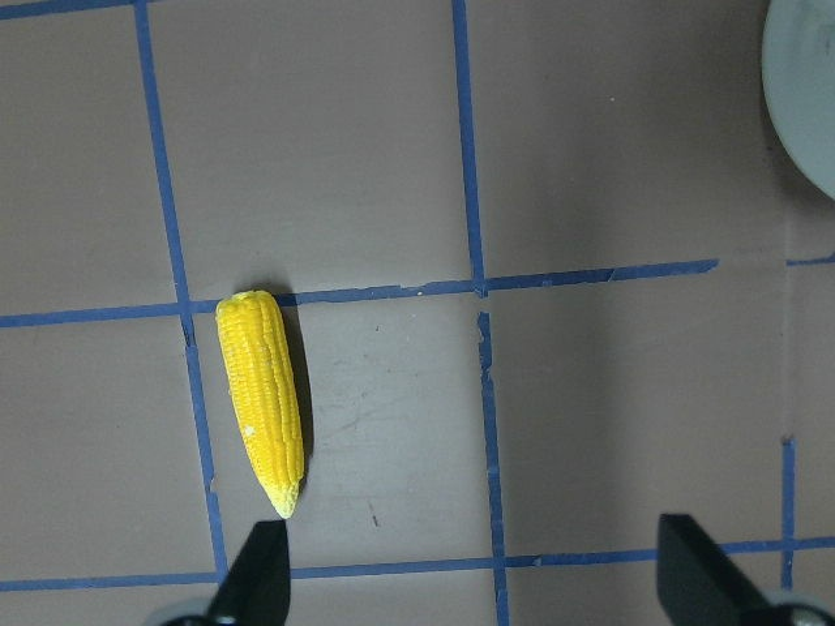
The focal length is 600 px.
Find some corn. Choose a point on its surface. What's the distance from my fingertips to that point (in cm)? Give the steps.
Where the fingertips would meet: pixel (468, 532), depth ≈ 16.0 cm
Corn: pixel (251, 326), depth ≈ 45.7 cm
Ahead = object depth − fingertip depth = 45.7 − 16.0 = 29.7 cm
Right of the fingertips ≈ -14.1 cm
Down from the fingertips ≈ -4.9 cm
Distance = √(ahead² + right² + down²) = √(29.7² + (-14.1)² + (-4.9)²) = 33.2 cm
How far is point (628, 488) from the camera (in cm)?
50.9
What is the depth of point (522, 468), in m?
0.511
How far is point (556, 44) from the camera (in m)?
0.453
